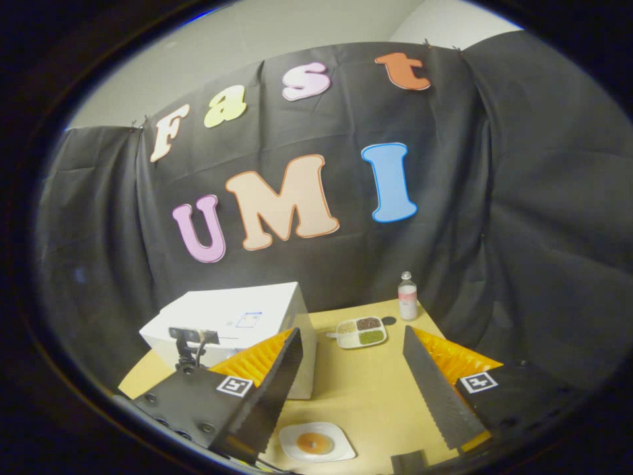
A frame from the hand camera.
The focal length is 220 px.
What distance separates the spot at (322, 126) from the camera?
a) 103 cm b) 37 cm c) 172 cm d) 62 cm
d
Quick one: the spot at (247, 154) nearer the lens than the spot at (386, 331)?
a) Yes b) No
b
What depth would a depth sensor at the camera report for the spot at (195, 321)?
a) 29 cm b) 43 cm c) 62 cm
b
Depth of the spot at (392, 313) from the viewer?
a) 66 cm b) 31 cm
a
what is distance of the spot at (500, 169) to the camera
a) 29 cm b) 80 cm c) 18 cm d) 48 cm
d
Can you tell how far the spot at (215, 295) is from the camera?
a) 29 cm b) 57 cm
b
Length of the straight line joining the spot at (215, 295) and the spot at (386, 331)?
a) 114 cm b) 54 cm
b
